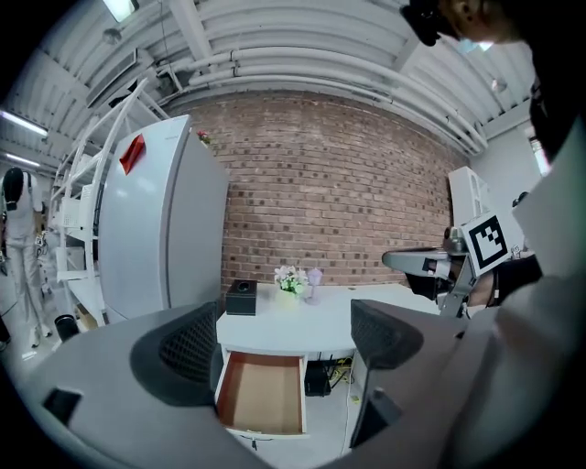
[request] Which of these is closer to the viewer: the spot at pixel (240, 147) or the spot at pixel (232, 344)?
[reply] the spot at pixel (232, 344)
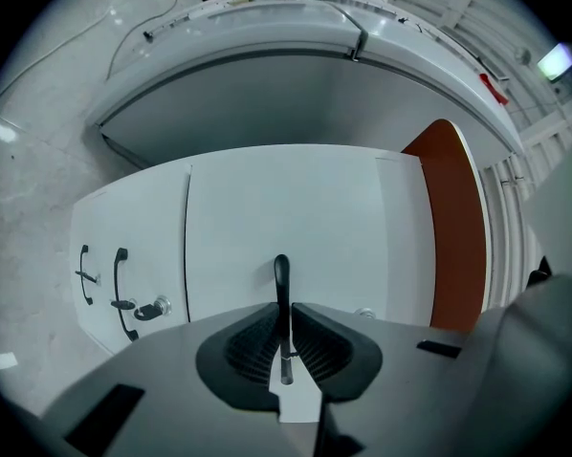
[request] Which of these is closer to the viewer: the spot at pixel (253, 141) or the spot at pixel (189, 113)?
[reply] the spot at pixel (189, 113)
